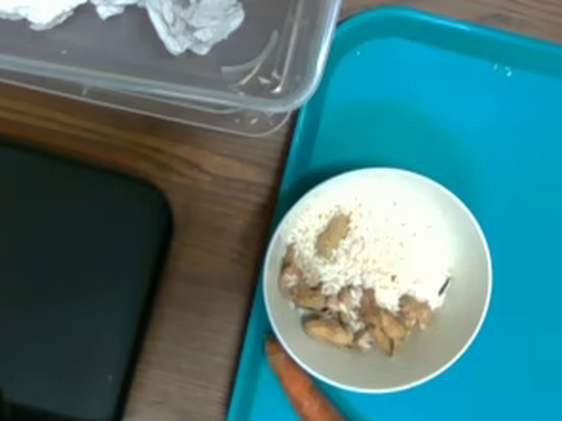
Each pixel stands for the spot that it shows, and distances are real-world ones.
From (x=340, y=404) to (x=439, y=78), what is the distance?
20.4cm

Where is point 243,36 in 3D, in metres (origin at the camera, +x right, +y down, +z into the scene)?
(-0.021, -0.097, 0.342)

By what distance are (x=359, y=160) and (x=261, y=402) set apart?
6.22 inches

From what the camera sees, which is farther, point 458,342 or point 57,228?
point 57,228

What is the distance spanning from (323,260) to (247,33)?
5.28 inches

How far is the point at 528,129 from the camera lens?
359 mm

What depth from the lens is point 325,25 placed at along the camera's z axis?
245mm

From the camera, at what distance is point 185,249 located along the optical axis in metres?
0.36

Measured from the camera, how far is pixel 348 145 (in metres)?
0.36

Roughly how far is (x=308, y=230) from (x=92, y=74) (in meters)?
0.15

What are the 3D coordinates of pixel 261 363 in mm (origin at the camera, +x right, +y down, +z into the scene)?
(-12, 91, 373)

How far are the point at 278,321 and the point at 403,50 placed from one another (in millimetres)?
169

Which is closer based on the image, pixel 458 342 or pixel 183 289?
pixel 458 342

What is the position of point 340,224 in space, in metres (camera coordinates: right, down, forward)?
(0.033, 0.008, 0.344)

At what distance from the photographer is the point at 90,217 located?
1.171ft

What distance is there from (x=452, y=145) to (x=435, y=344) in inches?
4.51

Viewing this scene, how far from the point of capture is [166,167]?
35.7cm

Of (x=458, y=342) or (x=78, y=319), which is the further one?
(x=78, y=319)

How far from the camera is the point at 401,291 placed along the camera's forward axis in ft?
1.13

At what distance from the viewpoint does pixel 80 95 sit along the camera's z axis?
349mm

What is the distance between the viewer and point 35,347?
1.204 feet
